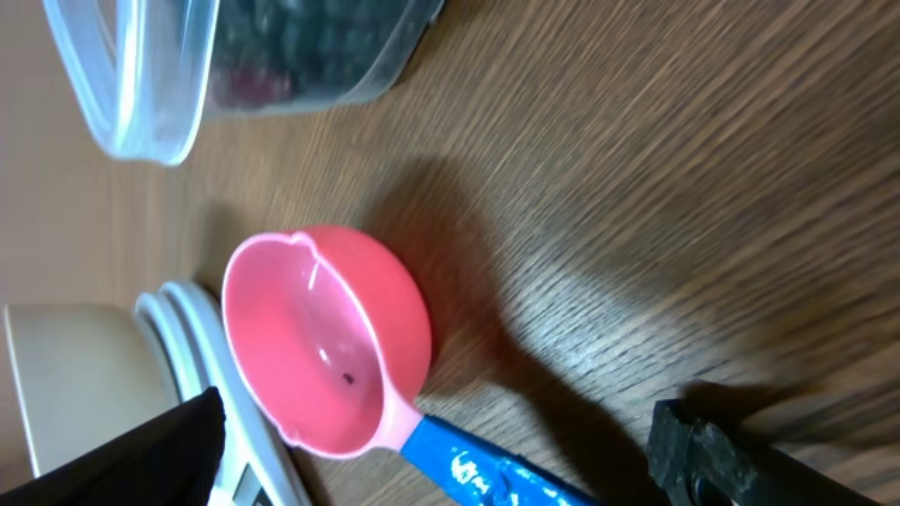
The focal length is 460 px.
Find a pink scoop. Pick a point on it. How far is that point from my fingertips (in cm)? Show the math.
Where the fingertips would meet: at (444, 419), depth ≈ 9.5 cm
Pink scoop: at (324, 307), depth ≈ 17.2 cm
Ahead = object depth - fingertip depth = 17.2 - 9.5 = 7.7 cm
Right of the fingertips ≈ -4.5 cm
Down from the fingertips ≈ -1.4 cm
Straight-line distance = sqrt(ahead^2 + right^2 + down^2) = sqrt(7.7^2 + (-4.5)^2 + (-1.4)^2) = 9.0 cm
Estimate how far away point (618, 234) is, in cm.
9.9
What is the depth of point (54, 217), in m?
0.520
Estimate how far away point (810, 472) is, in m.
0.064
